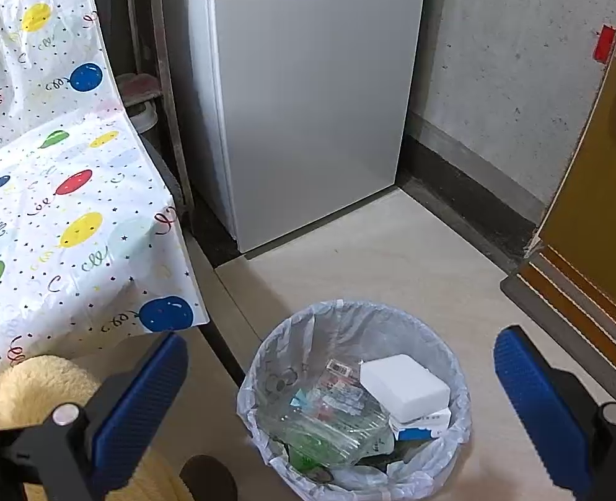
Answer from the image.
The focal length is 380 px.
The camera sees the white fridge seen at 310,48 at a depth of 25 inches.
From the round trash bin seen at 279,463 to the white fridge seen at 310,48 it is 26 inches.
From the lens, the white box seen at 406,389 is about 16 inches away.
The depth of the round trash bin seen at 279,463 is 14 inches.
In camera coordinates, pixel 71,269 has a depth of 11 inches.
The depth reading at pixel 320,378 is 20 inches.
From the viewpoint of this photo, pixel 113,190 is 14 inches away.
